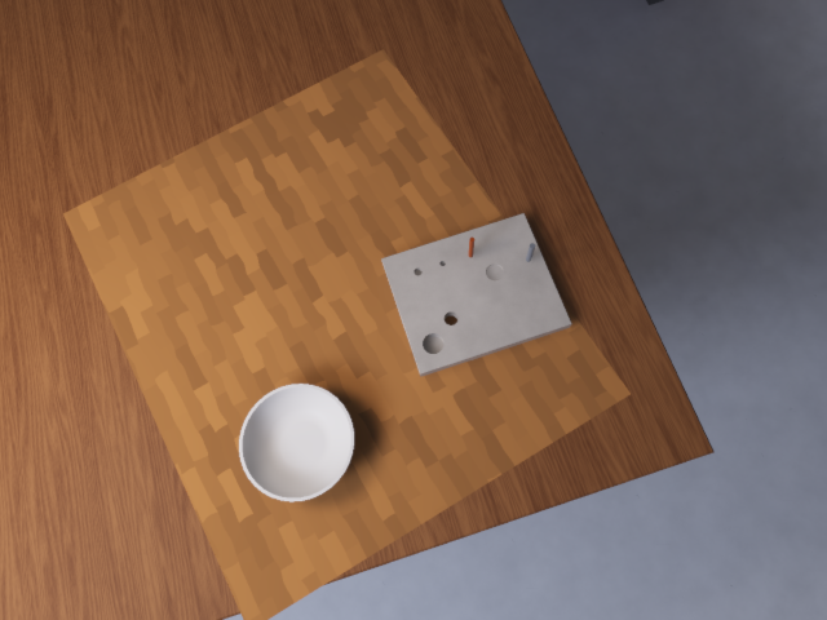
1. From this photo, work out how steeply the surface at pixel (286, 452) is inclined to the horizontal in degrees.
0°.
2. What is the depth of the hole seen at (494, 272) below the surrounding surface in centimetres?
0.3 centimetres.
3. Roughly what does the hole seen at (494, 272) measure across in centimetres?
1.9 centimetres.
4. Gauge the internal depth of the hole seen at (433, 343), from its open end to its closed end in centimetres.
1.1 centimetres.
